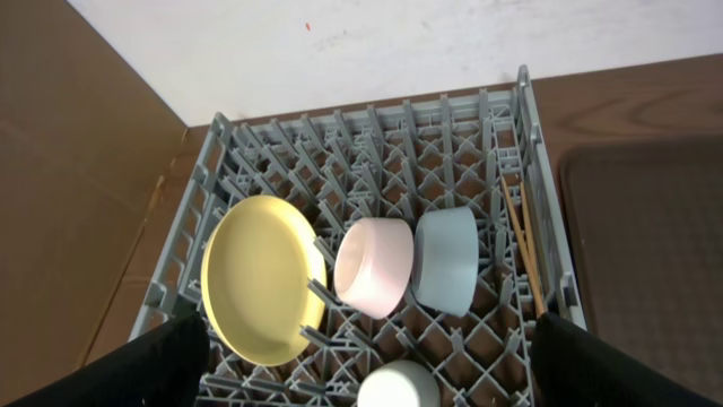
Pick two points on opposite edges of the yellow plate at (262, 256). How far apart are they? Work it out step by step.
Actual size ≈ 17.9 cm
Edge pixels: (258, 364), (269, 197)
Size in the image = sqrt((269 - 258)^2 + (364 - 197)^2) = 167 px
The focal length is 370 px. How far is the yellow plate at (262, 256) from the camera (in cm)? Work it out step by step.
Distance from the camera = focal length * actual size / size in the image = 370 * 17.9 / 167 = 39.7 cm
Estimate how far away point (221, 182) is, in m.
0.586
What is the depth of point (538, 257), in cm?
43.7
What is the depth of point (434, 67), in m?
0.601
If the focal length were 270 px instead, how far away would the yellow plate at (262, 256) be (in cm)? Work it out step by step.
Distance from the camera = focal length * actual size / size in the image = 270 * 17.9 / 167 = 28.9 cm
